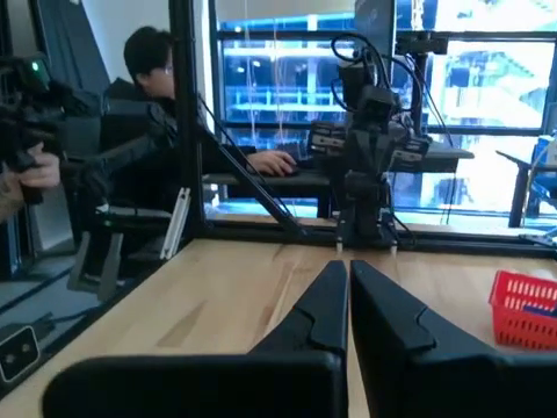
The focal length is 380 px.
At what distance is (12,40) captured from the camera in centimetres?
230.0

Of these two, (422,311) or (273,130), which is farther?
(273,130)

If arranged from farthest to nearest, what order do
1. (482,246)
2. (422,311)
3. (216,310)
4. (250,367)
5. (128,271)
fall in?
(128,271), (482,246), (216,310), (422,311), (250,367)

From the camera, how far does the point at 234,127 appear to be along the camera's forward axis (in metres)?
3.790

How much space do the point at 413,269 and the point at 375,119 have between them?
0.905 feet

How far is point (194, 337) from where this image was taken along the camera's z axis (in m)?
0.483

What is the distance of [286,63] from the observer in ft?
11.534

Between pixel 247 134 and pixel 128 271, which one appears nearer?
pixel 128 271

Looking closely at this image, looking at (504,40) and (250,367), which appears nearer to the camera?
(250,367)

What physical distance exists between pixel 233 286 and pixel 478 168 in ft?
10.716

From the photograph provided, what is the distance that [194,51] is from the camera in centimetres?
72.7

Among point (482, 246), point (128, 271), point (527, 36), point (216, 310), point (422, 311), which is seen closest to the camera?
point (422, 311)

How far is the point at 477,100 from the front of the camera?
3.296 m

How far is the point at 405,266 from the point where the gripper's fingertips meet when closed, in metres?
0.601

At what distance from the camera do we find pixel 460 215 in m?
3.248

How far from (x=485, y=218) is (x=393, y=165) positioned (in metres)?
2.910

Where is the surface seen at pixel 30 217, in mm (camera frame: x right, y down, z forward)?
(-1710, 60, 2787)

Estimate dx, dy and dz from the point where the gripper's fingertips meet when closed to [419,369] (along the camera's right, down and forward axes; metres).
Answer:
(-0.002, 0.005, -0.055)

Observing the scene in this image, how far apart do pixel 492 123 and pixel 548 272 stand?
3196mm

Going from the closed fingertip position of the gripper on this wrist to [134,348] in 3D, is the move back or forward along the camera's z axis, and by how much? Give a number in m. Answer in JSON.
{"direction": "forward", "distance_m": 0.358}

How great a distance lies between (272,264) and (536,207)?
3028 millimetres

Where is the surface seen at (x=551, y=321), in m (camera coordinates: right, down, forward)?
(0.309, 0.127, 0.393)

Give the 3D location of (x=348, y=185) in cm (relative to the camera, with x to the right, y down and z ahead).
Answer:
(13.8, -4.6, 72.3)

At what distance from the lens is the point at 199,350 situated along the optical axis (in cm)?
46.0

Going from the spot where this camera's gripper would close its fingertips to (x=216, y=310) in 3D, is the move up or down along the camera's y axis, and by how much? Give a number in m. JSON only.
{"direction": "down", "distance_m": 0.125}

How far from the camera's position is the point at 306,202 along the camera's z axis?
3.704 ft

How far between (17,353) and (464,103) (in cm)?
371.9
